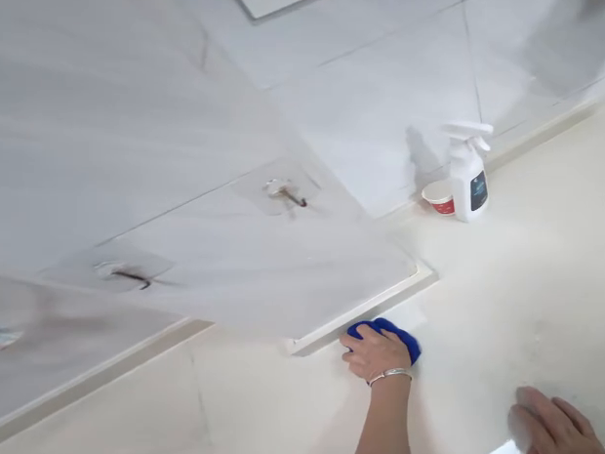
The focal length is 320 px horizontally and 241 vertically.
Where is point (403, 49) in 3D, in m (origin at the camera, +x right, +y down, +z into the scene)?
(0.131, -0.317, 0.420)

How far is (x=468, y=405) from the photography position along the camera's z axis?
384 mm

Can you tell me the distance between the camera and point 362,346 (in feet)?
1.542

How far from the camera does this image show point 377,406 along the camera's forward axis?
1.234ft

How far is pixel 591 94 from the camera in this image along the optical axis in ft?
1.803

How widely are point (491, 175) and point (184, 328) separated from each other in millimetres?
725

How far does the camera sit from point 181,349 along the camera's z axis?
0.751m

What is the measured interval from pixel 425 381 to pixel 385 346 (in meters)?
0.101

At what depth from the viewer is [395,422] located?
0.352 meters

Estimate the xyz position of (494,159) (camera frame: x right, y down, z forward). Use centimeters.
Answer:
(40.5, -20.1, 61.3)

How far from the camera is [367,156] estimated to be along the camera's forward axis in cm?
52.7

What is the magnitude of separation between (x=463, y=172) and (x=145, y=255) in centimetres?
44.2

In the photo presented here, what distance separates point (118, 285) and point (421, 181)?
1.628 ft

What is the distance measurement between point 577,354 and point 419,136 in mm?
519

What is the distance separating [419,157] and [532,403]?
541 millimetres

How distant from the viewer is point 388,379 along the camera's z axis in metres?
0.404

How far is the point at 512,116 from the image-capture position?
555 mm

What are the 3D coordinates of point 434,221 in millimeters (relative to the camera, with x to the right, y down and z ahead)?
(268, -18, 630)
